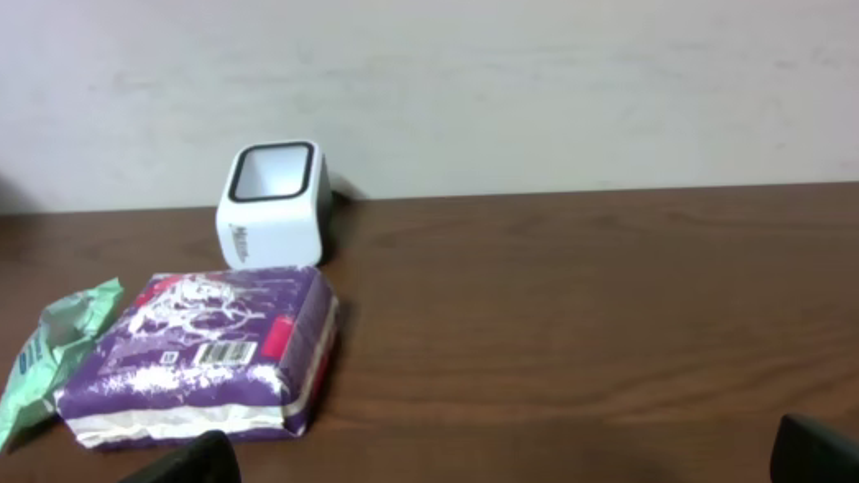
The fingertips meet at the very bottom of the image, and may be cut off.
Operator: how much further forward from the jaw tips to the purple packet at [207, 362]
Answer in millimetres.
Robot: 176 mm forward.
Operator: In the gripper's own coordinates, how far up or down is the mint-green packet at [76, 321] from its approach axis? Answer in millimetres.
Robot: The gripper should go 105 mm down.
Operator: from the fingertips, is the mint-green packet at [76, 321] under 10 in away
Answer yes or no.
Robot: no
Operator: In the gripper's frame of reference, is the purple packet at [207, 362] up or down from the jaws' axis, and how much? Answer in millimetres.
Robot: It's 94 mm down.
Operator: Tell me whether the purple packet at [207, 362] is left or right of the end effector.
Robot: That's left.
